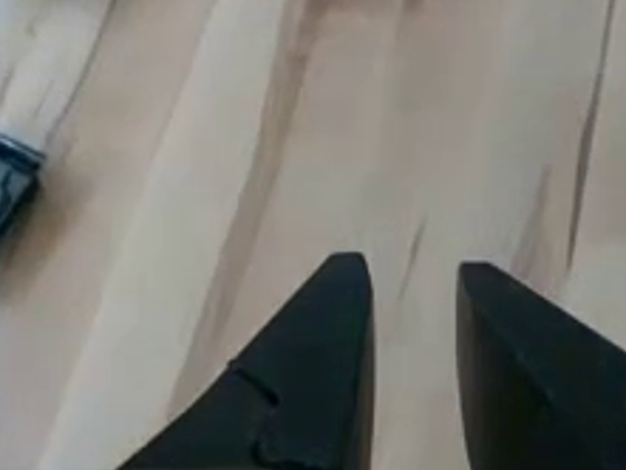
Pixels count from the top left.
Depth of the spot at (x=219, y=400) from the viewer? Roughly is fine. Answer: It's 7 cm away.
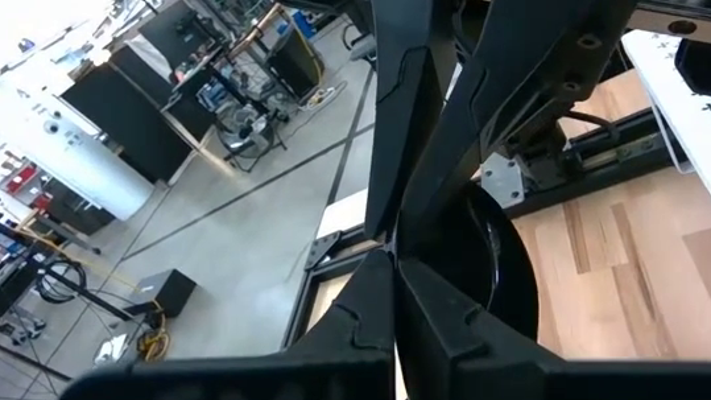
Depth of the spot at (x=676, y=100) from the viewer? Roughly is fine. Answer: It's 26 cm away.
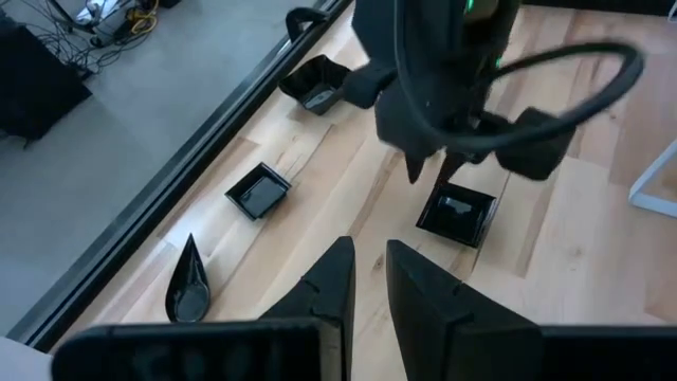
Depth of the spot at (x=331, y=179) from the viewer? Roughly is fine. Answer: It's 42 cm away.
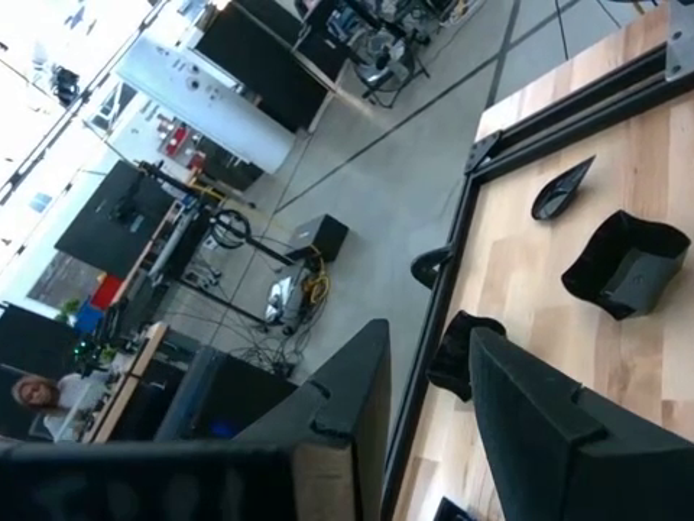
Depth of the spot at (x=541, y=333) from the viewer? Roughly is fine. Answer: It's 45 cm away.
